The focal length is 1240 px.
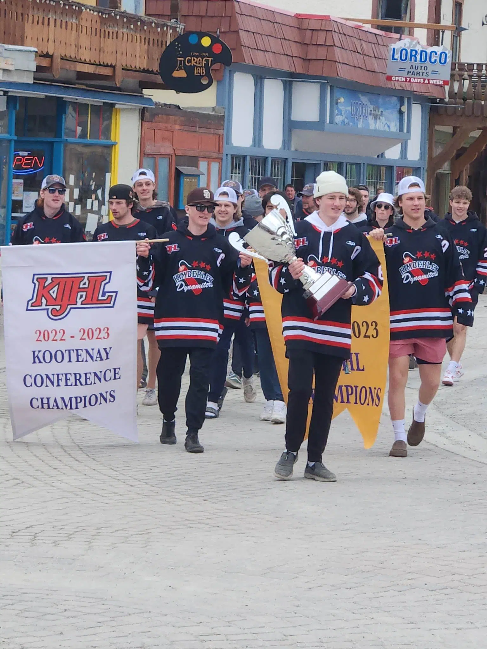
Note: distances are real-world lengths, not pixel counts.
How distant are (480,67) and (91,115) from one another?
47.6ft

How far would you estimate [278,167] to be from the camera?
26.2 metres

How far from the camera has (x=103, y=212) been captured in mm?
20781

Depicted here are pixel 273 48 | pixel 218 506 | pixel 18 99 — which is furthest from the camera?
pixel 273 48

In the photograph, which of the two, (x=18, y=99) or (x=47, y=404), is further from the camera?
(x=18, y=99)

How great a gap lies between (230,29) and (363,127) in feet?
20.3

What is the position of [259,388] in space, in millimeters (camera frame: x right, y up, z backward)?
(158, -643, -12516)

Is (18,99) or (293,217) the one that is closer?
(293,217)

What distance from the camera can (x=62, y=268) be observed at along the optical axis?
8.87m

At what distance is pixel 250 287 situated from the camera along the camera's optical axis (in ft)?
34.1

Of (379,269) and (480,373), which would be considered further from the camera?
(480,373)

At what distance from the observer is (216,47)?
20688 millimetres

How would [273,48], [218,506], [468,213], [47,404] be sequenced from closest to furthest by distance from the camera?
[218,506]
[47,404]
[468,213]
[273,48]

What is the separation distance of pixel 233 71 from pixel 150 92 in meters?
1.71

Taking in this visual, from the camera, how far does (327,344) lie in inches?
307

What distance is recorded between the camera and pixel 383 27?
31891 millimetres

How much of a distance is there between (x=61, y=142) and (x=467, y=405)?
9.90 m

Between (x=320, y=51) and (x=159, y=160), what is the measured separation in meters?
5.61

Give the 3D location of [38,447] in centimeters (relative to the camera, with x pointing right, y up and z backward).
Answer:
(-144, -87, -876)

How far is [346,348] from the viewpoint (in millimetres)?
7855

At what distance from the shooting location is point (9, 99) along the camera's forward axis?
18000 millimetres

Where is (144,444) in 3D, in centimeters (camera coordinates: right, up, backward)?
(-73, -88, -913)

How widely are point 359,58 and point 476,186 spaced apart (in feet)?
39.4
